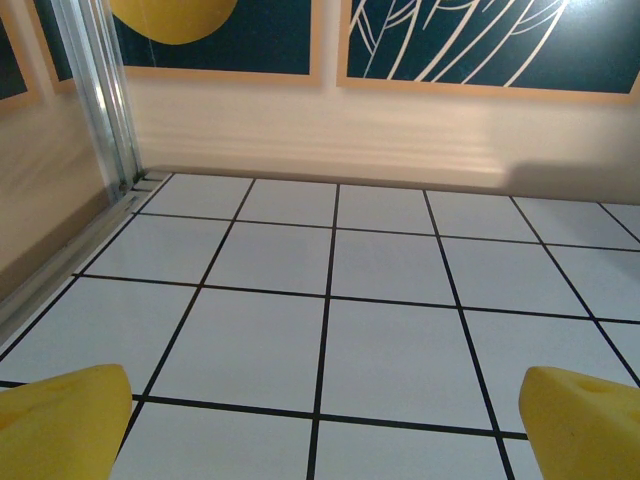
In the real scene, the surface at column 521, row 363 and the surface at column 524, row 283 are separated by 91 mm, point to point.
In the real scene, the surface at column 139, row 280 and the surface at column 465, row 351 are separated by 247 mm, point to point.
In the real scene, the surface at column 222, row 452 and the surface at column 296, row 319 are separated by 102 mm, point to point.
